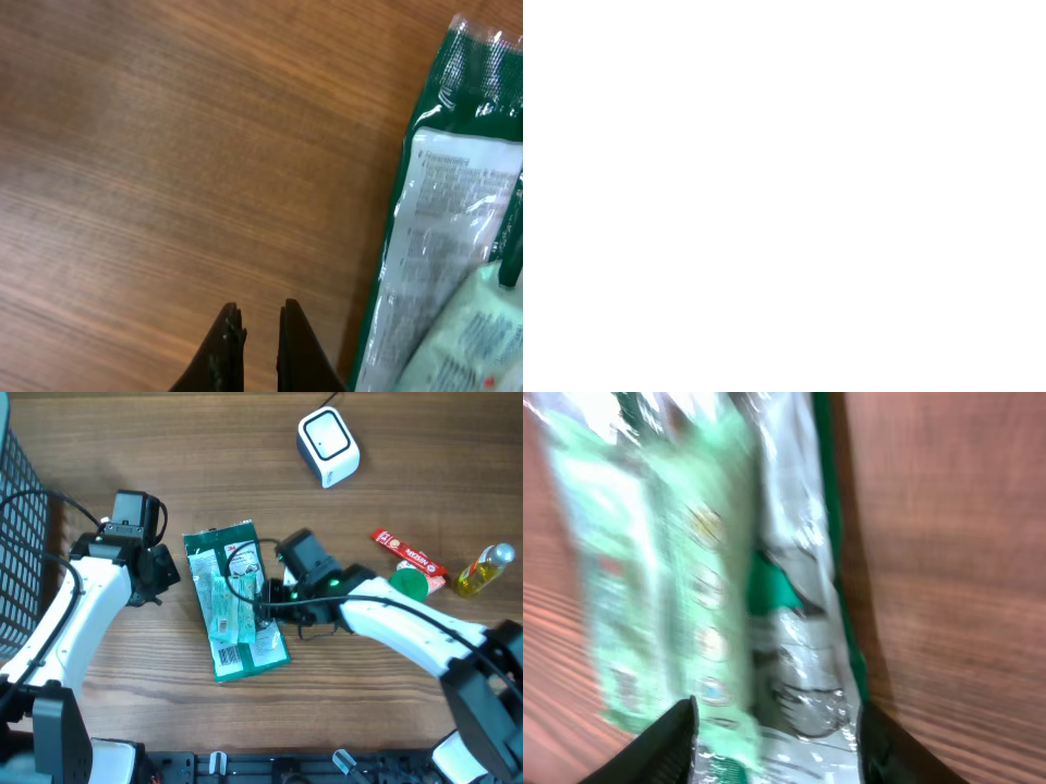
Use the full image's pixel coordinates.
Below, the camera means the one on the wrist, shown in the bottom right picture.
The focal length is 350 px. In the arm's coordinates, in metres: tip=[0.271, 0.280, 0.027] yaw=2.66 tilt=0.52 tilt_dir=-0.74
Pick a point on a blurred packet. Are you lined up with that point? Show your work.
Blurred packet: pixel (704, 588)
Spot straight below the gripper: (809, 679)
Gap right in the image: about -0.034 m
Gap up in the image: about 0.027 m
Image right, in the arm's axes = (cos(yaw), sin(yaw)) = (cos(2.66), sin(2.66)) = (-0.886, 0.463)
Image up, in the arm's axes = (-sin(yaw), cos(yaw)) = (-0.463, -0.886)
Move = gap right * image right + gap up * image up = -0.034 * (-0.886, 0.463) + 0.027 * (-0.463, -0.886) = (0.018, -0.040) m
New position = tip + move = (0.271, 0.280) + (0.018, -0.040) = (0.289, 0.240) m
Length of the move = sqrt(0.018^2 + (-0.040)^2) = 0.044 m
Lined up (within 0.02 m)? 0.044 >= 0.02, so no
